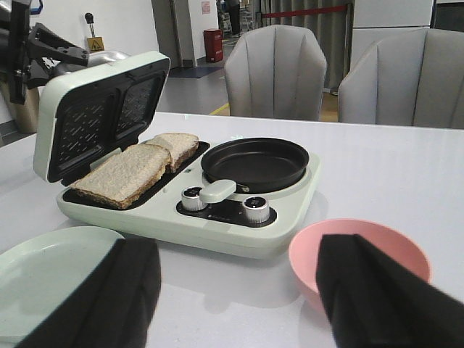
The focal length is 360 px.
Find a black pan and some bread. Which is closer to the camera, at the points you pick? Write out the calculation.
Black pan: at (263, 164), depth ≈ 57.0 cm
Bread: at (117, 184), depth ≈ 50.4 cm
Compare the depths: 50.4 < 57.0
Answer: bread
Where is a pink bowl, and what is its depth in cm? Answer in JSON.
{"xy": [399, 246], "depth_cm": 38.1}
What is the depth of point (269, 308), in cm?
38.0
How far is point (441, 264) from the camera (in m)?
0.419
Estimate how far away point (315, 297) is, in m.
0.323
